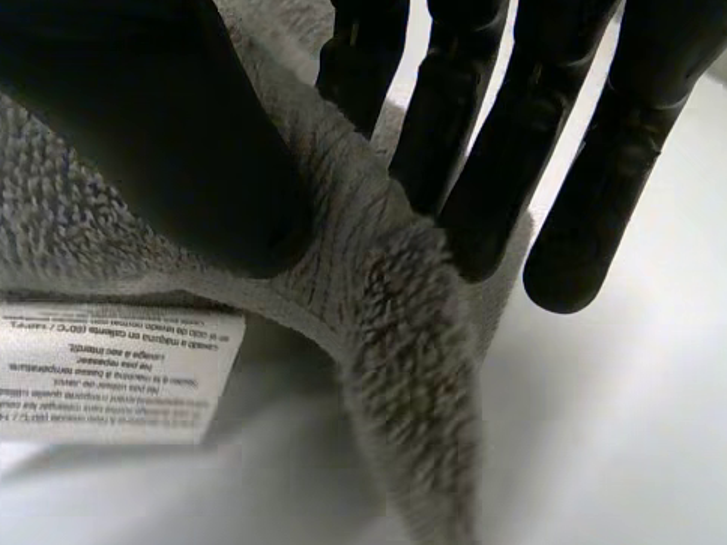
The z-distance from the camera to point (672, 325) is 227 mm.
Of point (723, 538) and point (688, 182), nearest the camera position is point (723, 538).
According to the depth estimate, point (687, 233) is 288 mm from the camera.
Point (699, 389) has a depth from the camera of 205 mm.
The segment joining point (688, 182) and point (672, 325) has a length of 147 mm.
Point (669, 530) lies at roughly 161 mm from the camera.
